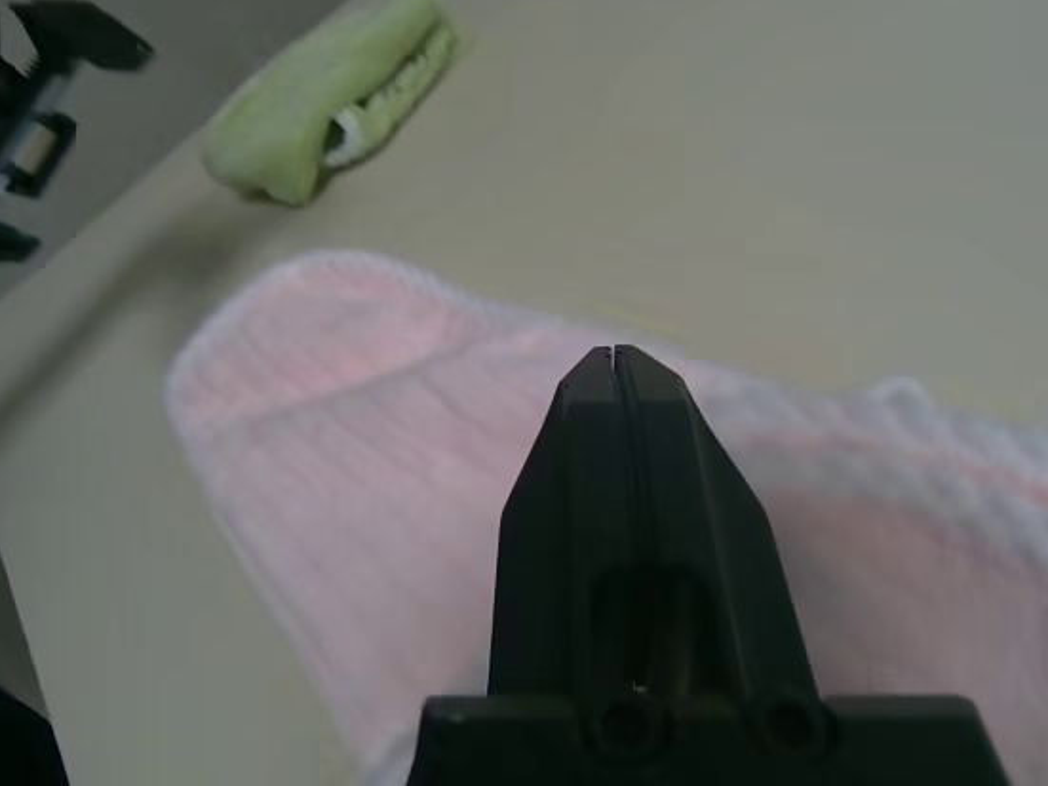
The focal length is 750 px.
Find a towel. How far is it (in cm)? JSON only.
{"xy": [328, 101], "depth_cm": 37.3}
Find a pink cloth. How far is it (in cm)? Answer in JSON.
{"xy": [358, 404], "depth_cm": 24.7}
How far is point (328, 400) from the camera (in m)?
0.256
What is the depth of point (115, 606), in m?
0.260
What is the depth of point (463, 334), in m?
0.245
